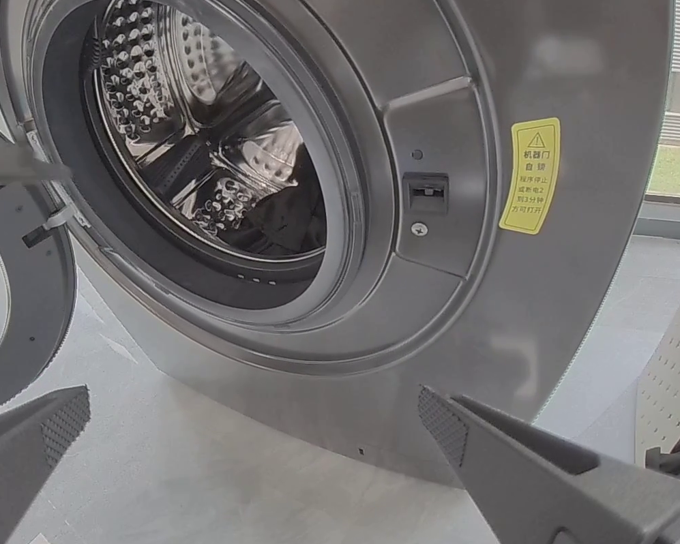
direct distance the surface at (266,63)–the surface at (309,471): 54.8 cm.
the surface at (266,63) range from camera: 14.5 cm.
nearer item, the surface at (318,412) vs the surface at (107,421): The surface at (318,412).
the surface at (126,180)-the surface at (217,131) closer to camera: The surface at (126,180).
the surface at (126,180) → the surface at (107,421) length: 51.3 cm.
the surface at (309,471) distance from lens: 51.9 cm.
